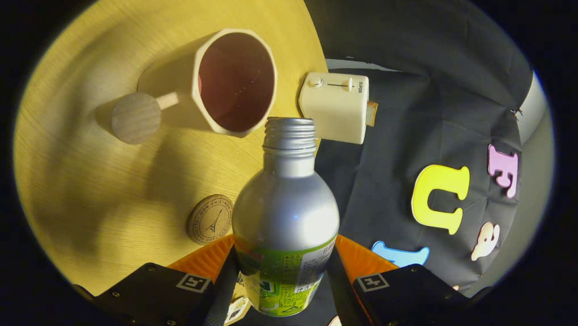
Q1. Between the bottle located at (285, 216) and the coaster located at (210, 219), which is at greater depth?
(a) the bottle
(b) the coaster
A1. b

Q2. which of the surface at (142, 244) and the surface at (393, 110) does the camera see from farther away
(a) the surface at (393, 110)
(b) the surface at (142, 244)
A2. a

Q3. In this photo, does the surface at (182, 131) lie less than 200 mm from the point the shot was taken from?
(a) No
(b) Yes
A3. b

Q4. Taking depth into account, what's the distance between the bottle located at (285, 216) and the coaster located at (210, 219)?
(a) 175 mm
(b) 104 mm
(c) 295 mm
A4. a

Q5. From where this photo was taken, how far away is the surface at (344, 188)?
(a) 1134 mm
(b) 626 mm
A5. b

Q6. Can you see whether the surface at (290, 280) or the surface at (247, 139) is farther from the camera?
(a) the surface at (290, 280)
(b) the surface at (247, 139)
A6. b

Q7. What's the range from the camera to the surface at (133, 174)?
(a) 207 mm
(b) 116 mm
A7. b

